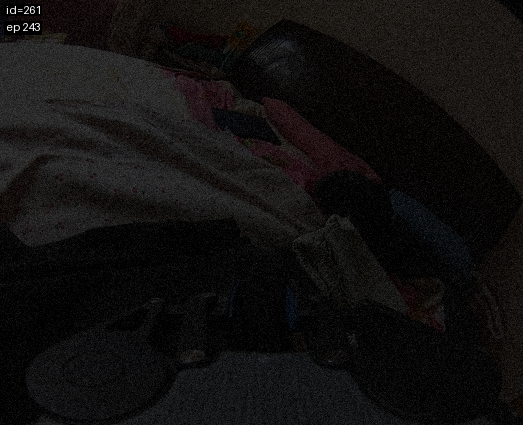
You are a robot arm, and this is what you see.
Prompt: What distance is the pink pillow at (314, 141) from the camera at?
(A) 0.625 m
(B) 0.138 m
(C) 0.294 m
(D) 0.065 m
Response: A

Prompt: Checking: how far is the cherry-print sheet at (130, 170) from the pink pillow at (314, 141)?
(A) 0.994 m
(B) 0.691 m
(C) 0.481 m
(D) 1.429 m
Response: C

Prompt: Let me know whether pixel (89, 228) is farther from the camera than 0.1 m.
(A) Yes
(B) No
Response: A

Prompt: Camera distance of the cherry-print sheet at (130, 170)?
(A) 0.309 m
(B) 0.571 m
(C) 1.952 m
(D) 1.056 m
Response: A

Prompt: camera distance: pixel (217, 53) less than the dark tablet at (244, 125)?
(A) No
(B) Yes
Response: A

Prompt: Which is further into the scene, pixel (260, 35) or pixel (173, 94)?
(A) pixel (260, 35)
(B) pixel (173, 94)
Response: A

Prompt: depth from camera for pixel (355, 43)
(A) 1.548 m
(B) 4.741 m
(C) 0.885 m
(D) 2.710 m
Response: C

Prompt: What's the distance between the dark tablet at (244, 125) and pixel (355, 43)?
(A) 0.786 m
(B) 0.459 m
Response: A

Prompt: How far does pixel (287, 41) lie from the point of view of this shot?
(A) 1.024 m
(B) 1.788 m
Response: A

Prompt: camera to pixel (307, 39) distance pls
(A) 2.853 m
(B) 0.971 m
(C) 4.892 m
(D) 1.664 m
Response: B

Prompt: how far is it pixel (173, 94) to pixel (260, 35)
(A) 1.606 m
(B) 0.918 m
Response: B

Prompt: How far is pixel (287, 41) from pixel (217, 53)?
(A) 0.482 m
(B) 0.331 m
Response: A

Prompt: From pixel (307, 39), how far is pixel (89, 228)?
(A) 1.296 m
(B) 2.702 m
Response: A

